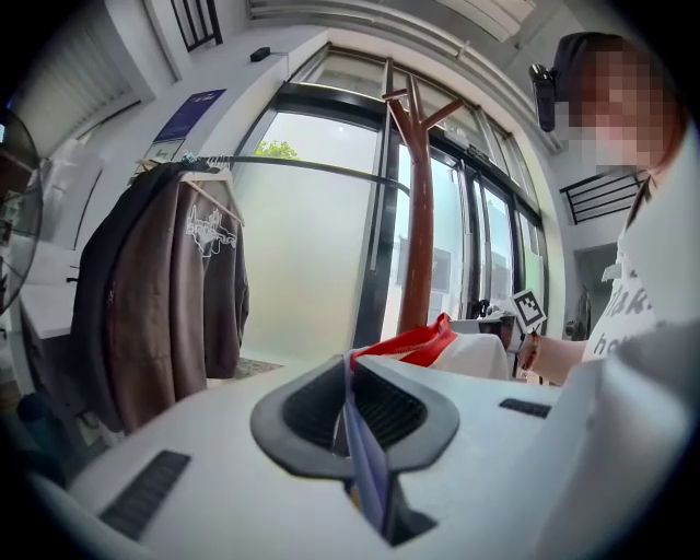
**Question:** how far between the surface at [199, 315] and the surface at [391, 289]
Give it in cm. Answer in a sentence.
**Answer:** As the crow flies, the surface at [199, 315] to the surface at [391, 289] is 90.4 centimetres.

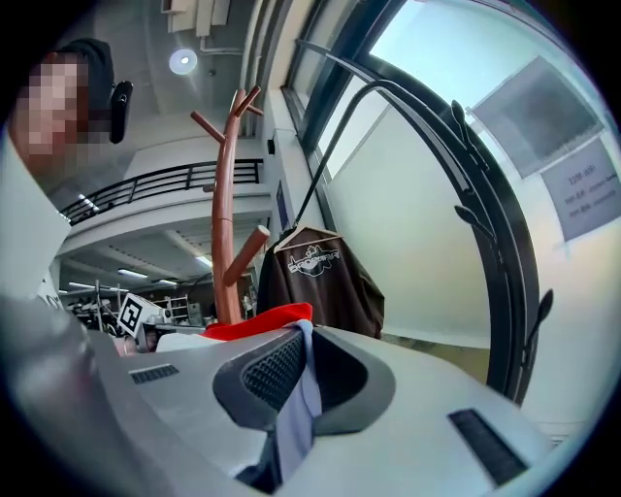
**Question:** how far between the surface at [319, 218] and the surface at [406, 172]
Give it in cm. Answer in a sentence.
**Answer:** As the crow flies, the surface at [319, 218] to the surface at [406, 172] is 74.2 centimetres.

